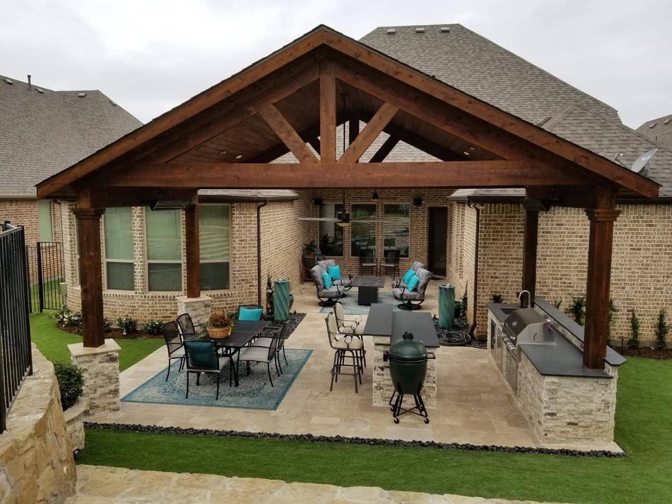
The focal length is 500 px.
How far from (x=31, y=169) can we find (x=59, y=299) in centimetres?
619

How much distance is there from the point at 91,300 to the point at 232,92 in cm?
333

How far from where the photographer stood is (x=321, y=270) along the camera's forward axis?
46.8ft

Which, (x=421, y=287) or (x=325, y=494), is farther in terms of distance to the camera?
(x=421, y=287)

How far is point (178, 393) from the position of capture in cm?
746

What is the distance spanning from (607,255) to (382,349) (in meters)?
3.05

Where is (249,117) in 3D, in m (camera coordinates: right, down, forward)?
(-1.06, -1.65, 6.10)

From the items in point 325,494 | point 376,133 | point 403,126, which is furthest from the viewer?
point 403,126

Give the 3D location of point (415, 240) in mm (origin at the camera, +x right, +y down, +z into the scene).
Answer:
(2902, -432, 18172)

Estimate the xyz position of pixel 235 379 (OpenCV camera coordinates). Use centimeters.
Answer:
(-158, 200, 780)

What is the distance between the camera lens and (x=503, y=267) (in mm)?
10227

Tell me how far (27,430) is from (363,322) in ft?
28.8

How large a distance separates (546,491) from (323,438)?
96.9 inches

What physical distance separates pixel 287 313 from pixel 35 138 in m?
13.9

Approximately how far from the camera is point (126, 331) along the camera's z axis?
10.9 metres

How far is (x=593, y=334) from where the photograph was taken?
596cm

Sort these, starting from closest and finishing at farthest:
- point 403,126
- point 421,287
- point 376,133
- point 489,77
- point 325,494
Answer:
point 325,494 → point 376,133 → point 403,126 → point 421,287 → point 489,77

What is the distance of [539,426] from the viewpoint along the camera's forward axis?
19.5 ft

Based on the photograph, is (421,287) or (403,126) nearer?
(403,126)

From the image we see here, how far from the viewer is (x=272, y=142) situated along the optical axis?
29.5ft

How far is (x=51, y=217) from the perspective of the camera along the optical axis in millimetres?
18297

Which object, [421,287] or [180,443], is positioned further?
[421,287]

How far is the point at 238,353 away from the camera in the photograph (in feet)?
26.0
